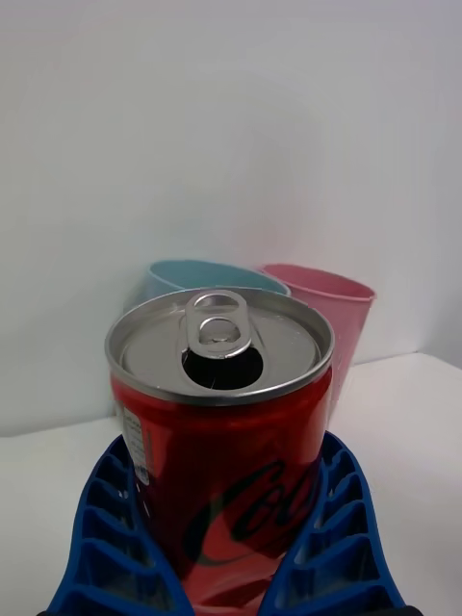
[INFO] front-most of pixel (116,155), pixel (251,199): Pixel (116,155).
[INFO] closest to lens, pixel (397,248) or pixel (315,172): Pixel (315,172).
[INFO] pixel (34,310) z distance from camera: 16.2 inches.
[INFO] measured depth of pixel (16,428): 17.5 inches.
